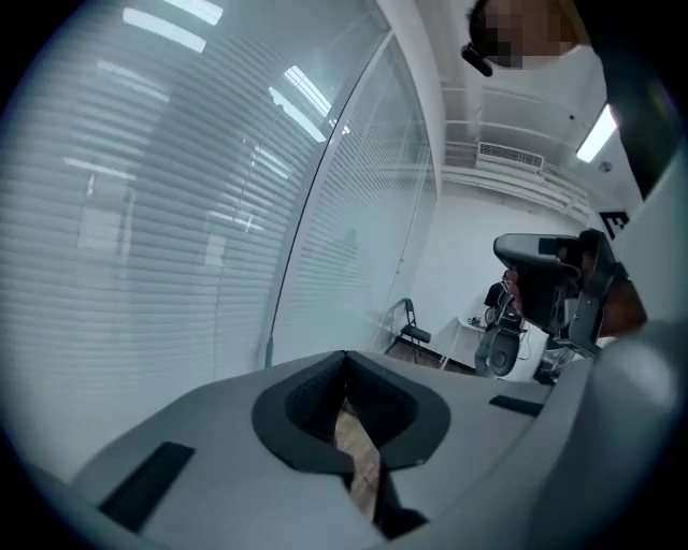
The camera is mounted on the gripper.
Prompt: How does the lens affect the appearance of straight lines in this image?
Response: They appear curved by wide-angle distortion.

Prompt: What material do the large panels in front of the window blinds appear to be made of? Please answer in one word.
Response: Glass

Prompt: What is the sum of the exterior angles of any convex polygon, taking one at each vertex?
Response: The exterior angles of any convex polygon sum to 360 degrees.

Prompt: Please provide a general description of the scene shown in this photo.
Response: The photo shows an indoor room seen through a wide-angle lens, with a grey and black gripper in the foreground and tall partition panels with horizontal blinds on the left. A second device of similar colouring is visible on the right, and part of a person's head appears at the top with the face obscured. In the background there are a dark chair, a white table and a white wall.

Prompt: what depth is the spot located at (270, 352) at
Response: 461 millimeters.

